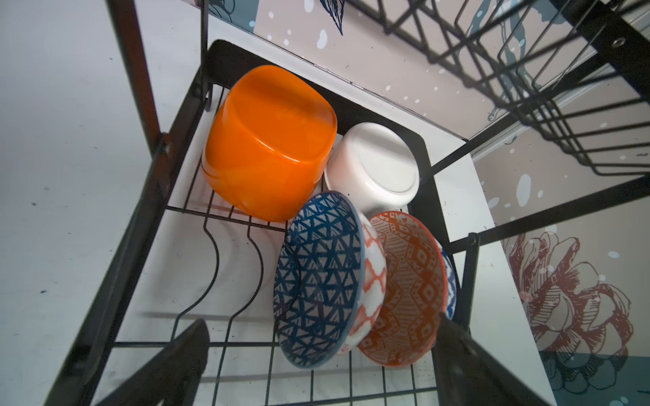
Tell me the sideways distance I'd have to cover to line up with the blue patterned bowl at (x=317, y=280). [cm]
left: 0.4
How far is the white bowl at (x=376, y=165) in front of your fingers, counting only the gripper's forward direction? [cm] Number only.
17.0
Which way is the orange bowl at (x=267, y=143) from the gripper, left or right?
left
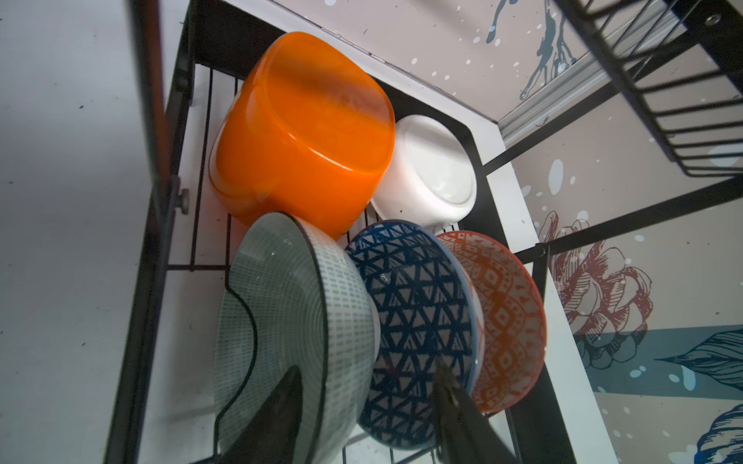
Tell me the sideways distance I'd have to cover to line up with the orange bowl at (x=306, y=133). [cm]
left: 3.0
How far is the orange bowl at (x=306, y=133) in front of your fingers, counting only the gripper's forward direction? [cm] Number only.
7.3
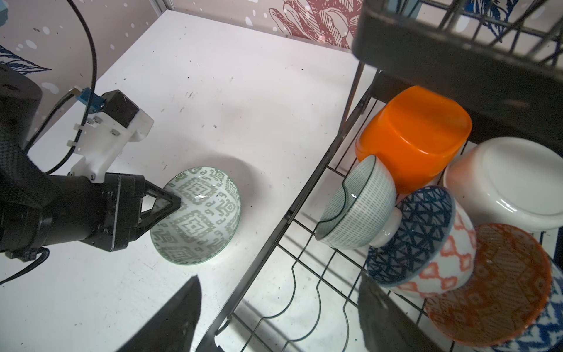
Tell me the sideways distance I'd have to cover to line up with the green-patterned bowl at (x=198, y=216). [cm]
left: 11.8
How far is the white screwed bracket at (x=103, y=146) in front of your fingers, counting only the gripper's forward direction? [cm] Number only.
12.2
